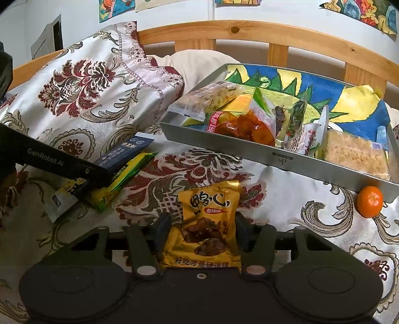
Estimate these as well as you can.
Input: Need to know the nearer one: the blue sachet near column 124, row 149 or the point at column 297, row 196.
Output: The point at column 297, row 196.
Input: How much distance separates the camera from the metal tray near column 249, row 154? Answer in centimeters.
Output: 22.0 cm.
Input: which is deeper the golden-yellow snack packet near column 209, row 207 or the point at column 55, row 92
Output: The point at column 55, row 92.
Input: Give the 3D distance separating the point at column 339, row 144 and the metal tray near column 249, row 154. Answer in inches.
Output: 4.9 in.
